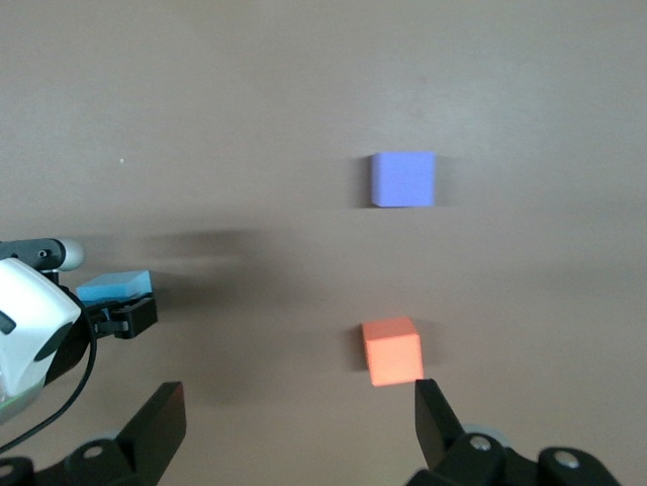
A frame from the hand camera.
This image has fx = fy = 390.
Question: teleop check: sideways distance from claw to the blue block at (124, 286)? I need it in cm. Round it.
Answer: 22 cm to the left

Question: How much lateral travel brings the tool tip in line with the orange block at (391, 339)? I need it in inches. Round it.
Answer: 4 in to the right

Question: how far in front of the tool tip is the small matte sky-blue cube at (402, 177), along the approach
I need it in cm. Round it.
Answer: Approx. 28 cm

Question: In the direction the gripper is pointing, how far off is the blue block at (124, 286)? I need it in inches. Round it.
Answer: Approx. 11 in

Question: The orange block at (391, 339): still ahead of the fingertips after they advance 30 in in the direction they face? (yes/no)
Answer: No

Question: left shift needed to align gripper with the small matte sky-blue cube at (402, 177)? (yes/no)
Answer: No

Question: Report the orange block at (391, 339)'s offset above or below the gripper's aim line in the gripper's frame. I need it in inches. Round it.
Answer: 4 in down

